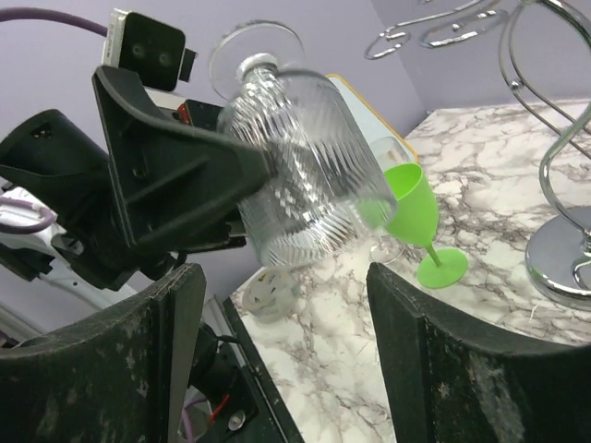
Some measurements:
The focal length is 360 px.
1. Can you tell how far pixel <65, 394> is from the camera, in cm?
6.1 cm
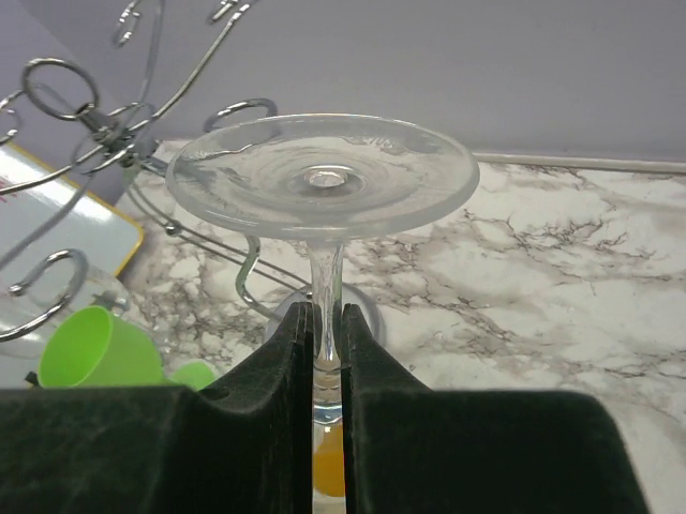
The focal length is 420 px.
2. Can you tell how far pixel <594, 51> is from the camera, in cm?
39.8 cm
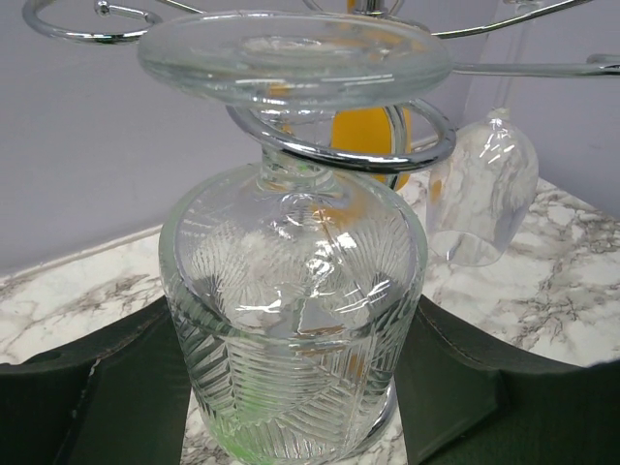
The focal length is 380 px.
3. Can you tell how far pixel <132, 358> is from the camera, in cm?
8.6 cm
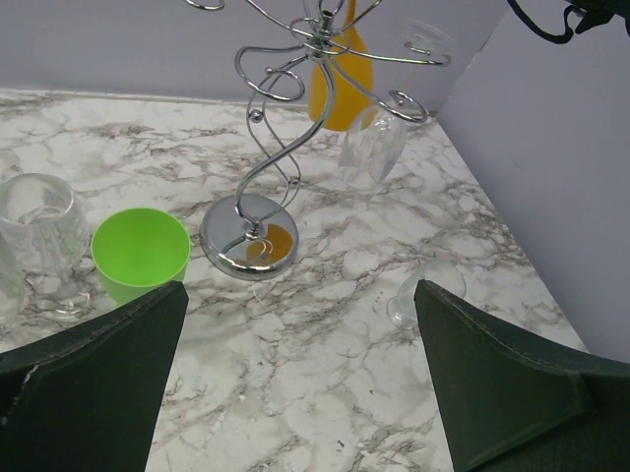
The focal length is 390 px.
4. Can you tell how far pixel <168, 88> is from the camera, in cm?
69.5 cm
